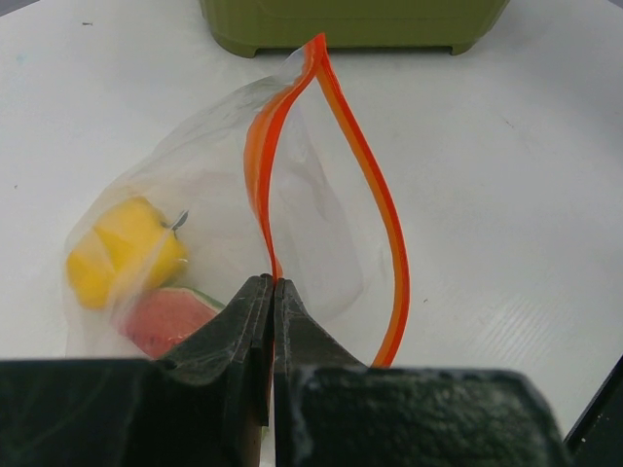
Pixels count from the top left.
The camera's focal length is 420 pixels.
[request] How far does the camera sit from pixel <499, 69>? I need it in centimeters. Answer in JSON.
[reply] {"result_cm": 51.3}
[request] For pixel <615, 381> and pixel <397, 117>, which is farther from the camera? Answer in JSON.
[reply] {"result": "pixel <397, 117>"}
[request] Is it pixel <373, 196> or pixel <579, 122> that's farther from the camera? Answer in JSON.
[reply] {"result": "pixel <579, 122>"}
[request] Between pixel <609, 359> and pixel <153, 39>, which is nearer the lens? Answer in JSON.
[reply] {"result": "pixel <609, 359>"}
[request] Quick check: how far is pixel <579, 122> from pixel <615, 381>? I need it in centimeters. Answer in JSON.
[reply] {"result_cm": 28.4}
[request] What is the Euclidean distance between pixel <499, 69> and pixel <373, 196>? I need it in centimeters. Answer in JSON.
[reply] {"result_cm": 25.0}
